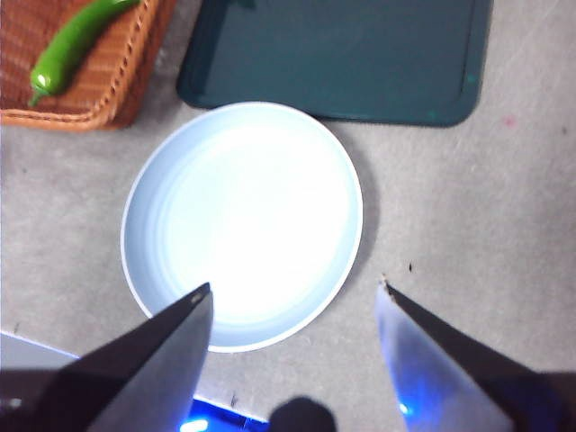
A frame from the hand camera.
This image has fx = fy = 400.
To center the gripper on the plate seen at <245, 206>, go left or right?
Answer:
left
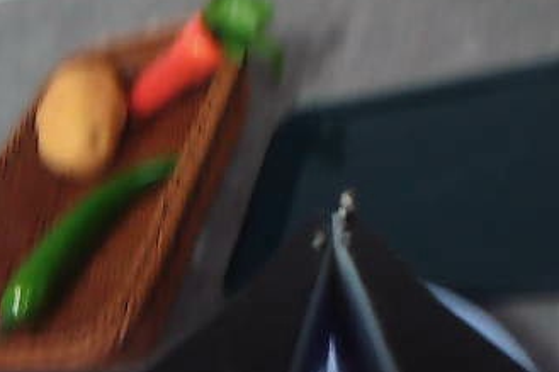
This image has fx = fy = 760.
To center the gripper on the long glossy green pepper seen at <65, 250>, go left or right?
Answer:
left
